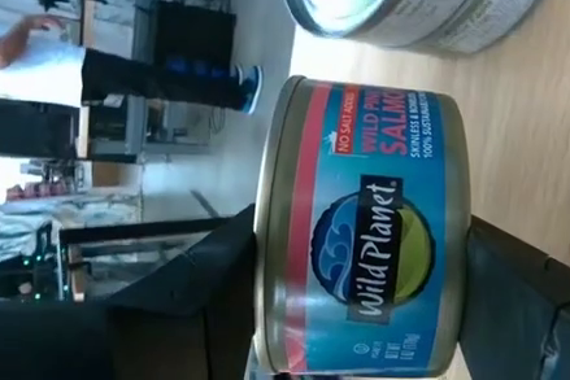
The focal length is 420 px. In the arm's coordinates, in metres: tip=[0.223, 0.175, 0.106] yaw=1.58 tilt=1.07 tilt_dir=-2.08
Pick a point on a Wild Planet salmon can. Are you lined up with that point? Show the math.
Wild Planet salmon can: pixel (365, 231)
Where the gripper would land if it went straight down: (517, 214)
Error right in the image ~ 0.024 m (measured in the arm's xy plane; from this camera angle, the point appears left of the landing spot)
Error up in the image ~ 0.000 m
Image right, in the arm's axes = (cos(yaw), sin(yaw)) = (cos(1.58), sin(1.58)) = (-0.009, 1.000)
Image up, in the arm's axes = (-sin(yaw), cos(yaw)) = (-1.000, -0.009)
Move = error right * image right + error up * image up = 0.024 * (-0.009, 1.000) + 0.000 * (-1.000, -0.009) = (0.000, 0.024) m
Target = tip + move = (0.223, 0.175) + (0.000, 0.024) = (0.223, 0.199) m
Length of the move = sqrt(0.000**2 + 0.024**2) = 0.024 m
Lined up (within 0.02 m)? 0.024 >= 0.02, so no
